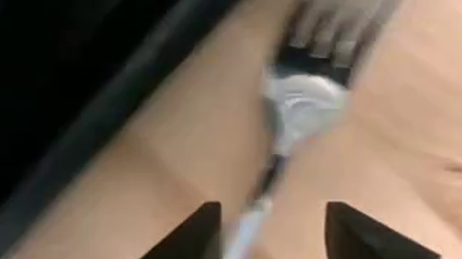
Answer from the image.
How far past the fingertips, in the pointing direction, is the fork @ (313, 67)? ~11 millimetres
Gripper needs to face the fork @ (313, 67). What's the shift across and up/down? right 8 millimetres, then up 34 millimetres
